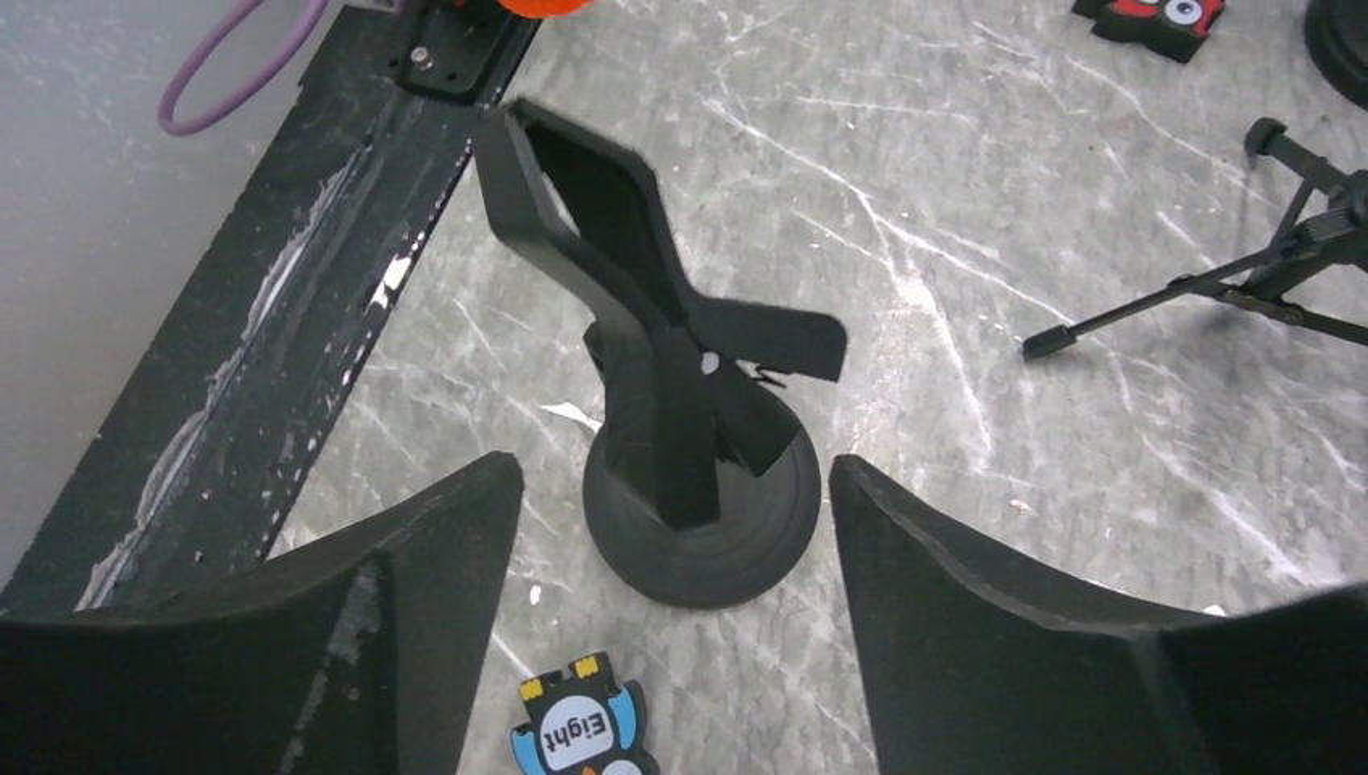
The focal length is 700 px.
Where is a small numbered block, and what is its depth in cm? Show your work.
Location: (581, 735)
Edge pixels: (528, 713), (646, 713)
Size in the image = 646 − 528 = 118 px
Physical size ≈ 4.9 cm
Distance from the camera = focal length × physical size / size in the image = 700 × 4.9 / 118 = 29.1 cm
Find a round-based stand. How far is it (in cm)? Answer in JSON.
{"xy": [710, 565], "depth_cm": 30.6}
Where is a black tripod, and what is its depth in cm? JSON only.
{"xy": [1323, 241], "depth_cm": 25.8}
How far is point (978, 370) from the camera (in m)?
0.336
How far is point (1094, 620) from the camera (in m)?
0.063
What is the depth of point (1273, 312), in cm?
31.3
